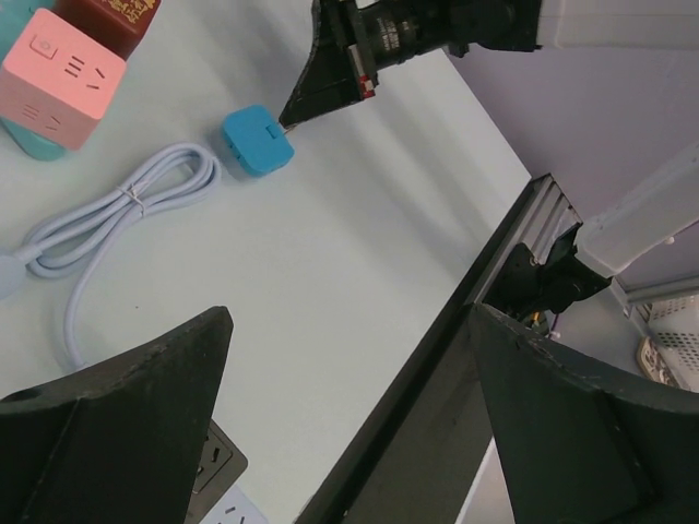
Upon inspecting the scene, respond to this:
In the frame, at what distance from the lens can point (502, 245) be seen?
0.668m

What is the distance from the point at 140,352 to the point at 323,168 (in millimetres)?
429

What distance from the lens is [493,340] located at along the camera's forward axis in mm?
124

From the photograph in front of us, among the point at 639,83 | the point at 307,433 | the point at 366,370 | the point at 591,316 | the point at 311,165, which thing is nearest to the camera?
the point at 307,433

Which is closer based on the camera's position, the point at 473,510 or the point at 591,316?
the point at 473,510

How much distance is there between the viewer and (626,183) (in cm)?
74.6

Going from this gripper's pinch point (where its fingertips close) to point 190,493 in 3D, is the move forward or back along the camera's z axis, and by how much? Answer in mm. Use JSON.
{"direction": "back", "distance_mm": 37}

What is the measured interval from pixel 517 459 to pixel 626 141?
769 mm

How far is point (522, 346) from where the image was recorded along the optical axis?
10.2 cm

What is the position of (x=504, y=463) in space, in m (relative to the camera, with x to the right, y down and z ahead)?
(0.041, 0.056, 0.115)

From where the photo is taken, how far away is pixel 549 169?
31.74 inches

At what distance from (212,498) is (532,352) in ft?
0.814

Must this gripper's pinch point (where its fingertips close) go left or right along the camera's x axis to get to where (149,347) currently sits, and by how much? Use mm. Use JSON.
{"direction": "left", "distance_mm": 47}

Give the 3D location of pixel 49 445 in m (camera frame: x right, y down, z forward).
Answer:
(-0.044, 0.027, 0.061)

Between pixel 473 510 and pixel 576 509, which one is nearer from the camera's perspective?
pixel 576 509

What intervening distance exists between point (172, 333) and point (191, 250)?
29.6 centimetres

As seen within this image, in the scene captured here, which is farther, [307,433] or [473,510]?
[473,510]

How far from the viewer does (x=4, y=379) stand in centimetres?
29.1

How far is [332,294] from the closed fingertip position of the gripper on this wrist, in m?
0.314

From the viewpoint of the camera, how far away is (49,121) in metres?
0.303

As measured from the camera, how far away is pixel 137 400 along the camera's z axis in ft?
0.277

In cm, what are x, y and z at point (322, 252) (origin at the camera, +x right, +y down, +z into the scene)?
(-3.4, -0.8, 47.2)

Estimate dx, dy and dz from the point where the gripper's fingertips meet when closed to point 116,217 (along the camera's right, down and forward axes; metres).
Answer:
(-0.189, -0.051, 0.191)

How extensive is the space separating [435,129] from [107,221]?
48.4 centimetres

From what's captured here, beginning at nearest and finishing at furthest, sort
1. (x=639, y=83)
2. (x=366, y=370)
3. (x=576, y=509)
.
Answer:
1. (x=576, y=509)
2. (x=366, y=370)
3. (x=639, y=83)

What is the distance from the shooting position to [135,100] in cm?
40.2

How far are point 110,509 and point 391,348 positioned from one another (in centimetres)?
42.1
